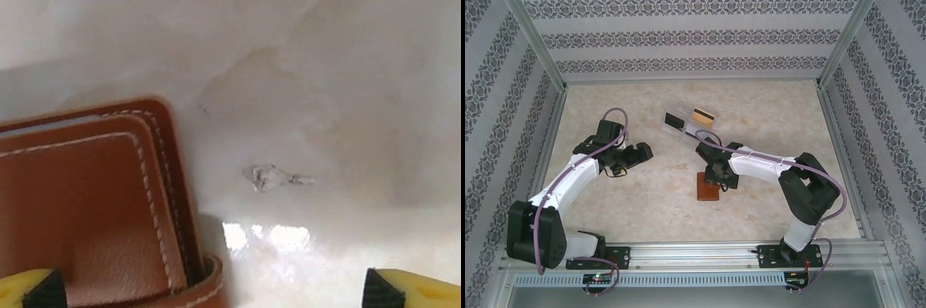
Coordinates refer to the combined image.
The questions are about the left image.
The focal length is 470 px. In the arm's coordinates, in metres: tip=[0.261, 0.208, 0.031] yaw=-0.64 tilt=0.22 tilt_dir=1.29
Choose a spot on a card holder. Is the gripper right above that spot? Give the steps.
Card holder: pixel (9, 211)
Spot straight below the gripper: (220, 248)
Offset right in the image ~ -0.044 m
Offset up in the image ~ 0.014 m
Image right, in the arm's axes = (cos(yaw), sin(yaw)) = (cos(-0.64), sin(-0.64)) = (0.802, -0.597)
Image up, in the arm's axes = (-sin(yaw), cos(yaw)) = (0.597, 0.802)
Move = offset right * image right + offset up * image up = -0.044 * (0.802, -0.597) + 0.014 * (0.597, 0.802) = (-0.027, 0.037) m
Target = tip + move = (0.261, 0.208) + (-0.027, 0.037) = (0.234, 0.245) m
Length of the move = sqrt((-0.027)**2 + 0.037**2) = 0.046 m
Lined up (within 0.02 m)? 0.046 >= 0.02, so no
